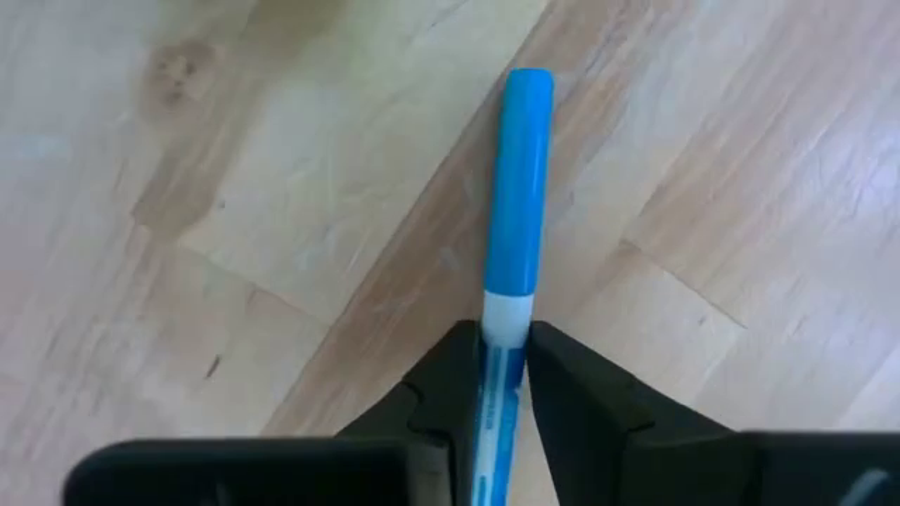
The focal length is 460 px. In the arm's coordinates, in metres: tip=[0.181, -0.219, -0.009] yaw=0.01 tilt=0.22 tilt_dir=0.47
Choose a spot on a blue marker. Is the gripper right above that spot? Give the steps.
Blue marker: pixel (521, 176)
Spot straight below the gripper: (495, 337)
Gap right in the image ≈ 0.002 m
Gap up in the image ≈ 0.039 m
Image right, in the arm's axes = (cos(yaw), sin(yaw)) = (cos(0.01), sin(0.01)) = (1.000, 0.010)
Image up, in the arm's axes = (-sin(yaw), cos(yaw)) = (-0.010, 1.000)
Move = gap right × image right + gap up × image up = 0.002 × (1.000, 0.010) + 0.039 × (-0.010, 1.000) = (0.002, 0.039) m
Target = tip + move = (0.181, -0.219) + (0.002, 0.039) = (0.183, -0.180) m
Distance to move = √(0.002² + 0.039²) = 0.039 m
Lined up (within 0.02 m)? 0.039 ≥ 0.02, so no
